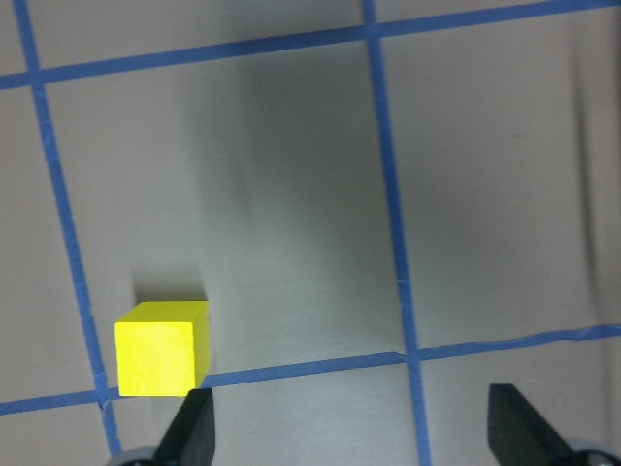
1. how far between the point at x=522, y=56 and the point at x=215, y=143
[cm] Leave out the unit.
22.8
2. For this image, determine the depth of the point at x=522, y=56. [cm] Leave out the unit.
32.3
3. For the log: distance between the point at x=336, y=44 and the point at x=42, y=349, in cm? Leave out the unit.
32.3
